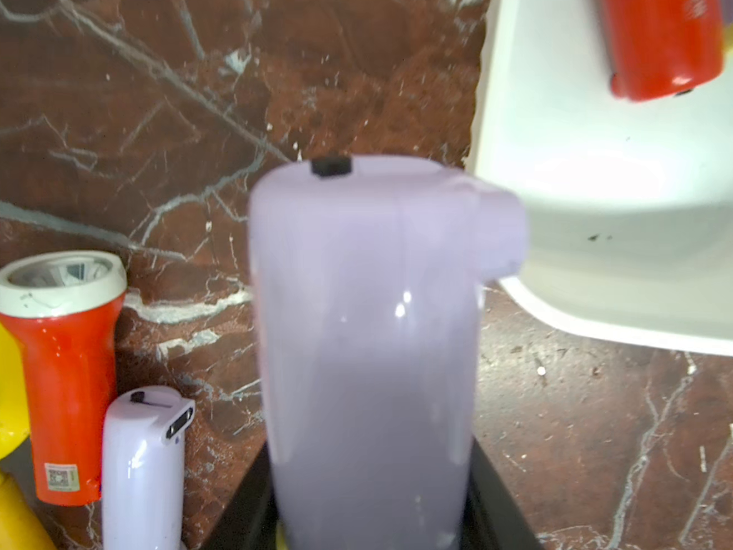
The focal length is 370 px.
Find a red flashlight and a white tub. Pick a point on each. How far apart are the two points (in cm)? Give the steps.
Red flashlight: at (58, 293), depth ~ 15.7 cm
White tub: at (716, 205), depth ~ 18.7 cm
Difference in the image plane ~ 30.7 cm
Depth difference = 18.7 - 15.7 = 3.0 cm
Straight-line distance = sqrt(difference in the image plane**2 + depth difference**2) = sqrt(30.7**2 + 3.0**2) = 30.8 cm
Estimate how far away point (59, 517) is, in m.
0.22
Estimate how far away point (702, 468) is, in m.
0.21
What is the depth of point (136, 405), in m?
0.19
